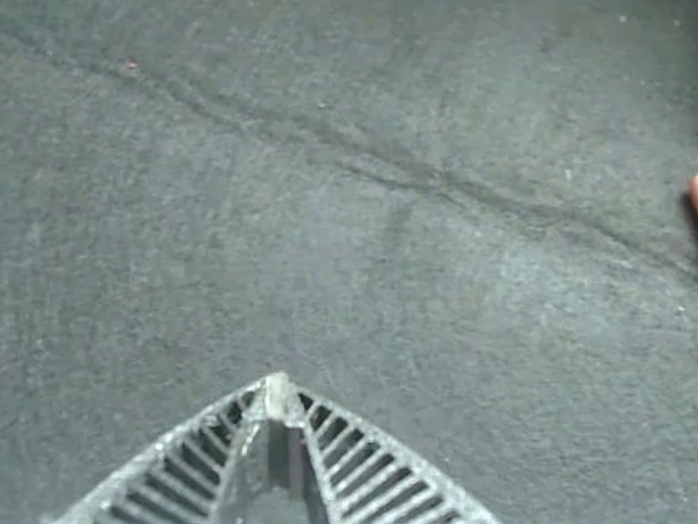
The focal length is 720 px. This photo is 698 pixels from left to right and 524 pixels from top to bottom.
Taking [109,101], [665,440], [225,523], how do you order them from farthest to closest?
[109,101], [665,440], [225,523]

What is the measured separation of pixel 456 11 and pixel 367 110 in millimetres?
46

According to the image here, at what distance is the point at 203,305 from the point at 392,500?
0.096 meters

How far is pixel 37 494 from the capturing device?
0.160 meters

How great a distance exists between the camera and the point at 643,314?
0.573 ft

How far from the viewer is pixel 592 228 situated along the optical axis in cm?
18.6

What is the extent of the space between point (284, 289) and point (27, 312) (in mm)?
64

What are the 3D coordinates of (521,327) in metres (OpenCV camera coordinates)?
(0.042, 0.016, 0.174)

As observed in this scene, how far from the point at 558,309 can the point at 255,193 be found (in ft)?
0.276

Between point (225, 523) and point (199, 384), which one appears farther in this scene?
point (199, 384)

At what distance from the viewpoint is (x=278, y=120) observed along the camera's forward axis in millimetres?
205

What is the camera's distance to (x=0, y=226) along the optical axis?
19.2cm

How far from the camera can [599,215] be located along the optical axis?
0.617 feet

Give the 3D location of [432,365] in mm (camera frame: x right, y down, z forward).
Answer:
(20, 25, 170)

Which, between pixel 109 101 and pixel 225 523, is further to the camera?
pixel 109 101

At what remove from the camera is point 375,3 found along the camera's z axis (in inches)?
8.85

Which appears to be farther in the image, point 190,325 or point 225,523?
point 190,325

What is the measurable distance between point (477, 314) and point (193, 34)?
0.122m

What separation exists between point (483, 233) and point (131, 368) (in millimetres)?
94

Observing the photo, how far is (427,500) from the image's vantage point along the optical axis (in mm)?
95

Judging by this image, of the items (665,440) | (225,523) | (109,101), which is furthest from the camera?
(109,101)

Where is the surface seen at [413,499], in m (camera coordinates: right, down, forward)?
(0.009, 0.032, 0.096)

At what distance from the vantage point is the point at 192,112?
0.207 metres
